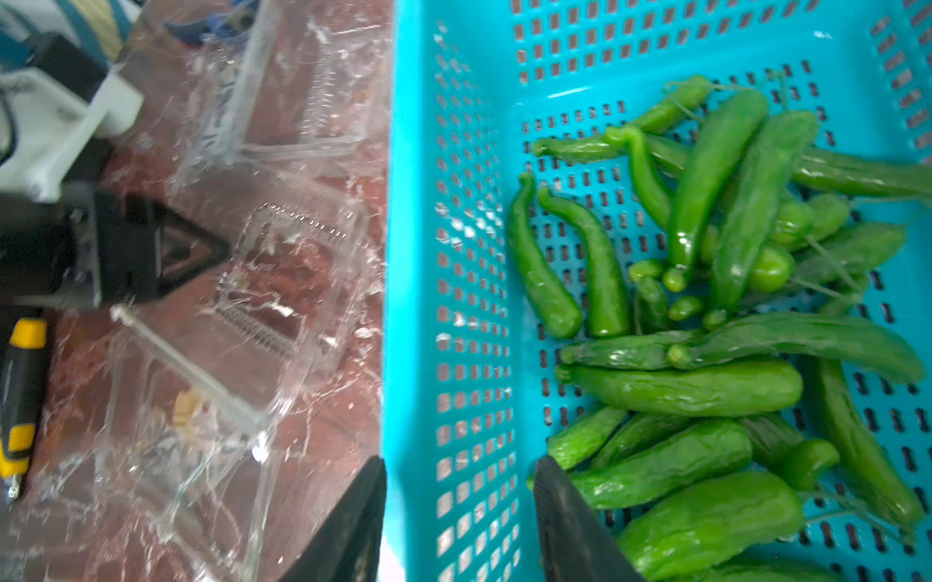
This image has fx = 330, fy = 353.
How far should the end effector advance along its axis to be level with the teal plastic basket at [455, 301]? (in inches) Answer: 2.5
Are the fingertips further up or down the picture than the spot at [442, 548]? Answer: up
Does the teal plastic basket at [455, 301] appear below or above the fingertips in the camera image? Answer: above
